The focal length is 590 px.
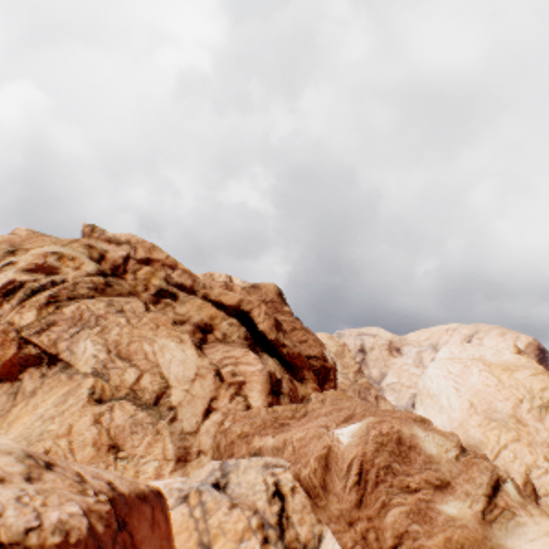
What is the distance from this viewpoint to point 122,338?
4077cm

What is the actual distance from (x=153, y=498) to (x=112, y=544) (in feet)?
8.55

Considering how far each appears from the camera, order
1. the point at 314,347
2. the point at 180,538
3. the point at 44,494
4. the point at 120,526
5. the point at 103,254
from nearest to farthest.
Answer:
the point at 44,494 < the point at 120,526 < the point at 180,538 < the point at 103,254 < the point at 314,347

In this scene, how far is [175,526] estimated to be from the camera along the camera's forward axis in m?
27.5

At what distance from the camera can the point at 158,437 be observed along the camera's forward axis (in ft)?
120

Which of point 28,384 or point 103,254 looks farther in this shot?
point 103,254

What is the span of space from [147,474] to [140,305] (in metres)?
13.1

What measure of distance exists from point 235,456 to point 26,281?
1917cm

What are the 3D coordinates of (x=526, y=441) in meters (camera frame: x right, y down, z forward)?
(15.35, 10.38, 33.91)

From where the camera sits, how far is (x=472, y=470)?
28.0m

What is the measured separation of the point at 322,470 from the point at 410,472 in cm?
451

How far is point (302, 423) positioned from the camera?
33.9 metres

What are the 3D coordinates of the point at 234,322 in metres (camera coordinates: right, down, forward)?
(-3.25, 4.34, 48.96)

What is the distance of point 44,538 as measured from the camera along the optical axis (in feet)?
23.2

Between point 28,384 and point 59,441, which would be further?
point 28,384

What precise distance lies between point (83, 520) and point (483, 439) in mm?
32761

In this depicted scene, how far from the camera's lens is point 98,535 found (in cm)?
809

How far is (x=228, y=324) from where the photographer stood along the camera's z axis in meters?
48.5

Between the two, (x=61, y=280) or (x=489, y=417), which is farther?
(x=61, y=280)

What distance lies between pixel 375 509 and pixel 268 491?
17.6 feet

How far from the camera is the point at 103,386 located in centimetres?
3779

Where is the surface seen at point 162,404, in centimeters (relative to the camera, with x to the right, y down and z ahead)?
(-730, 887, 3869)

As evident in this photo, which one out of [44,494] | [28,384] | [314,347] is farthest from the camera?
[314,347]
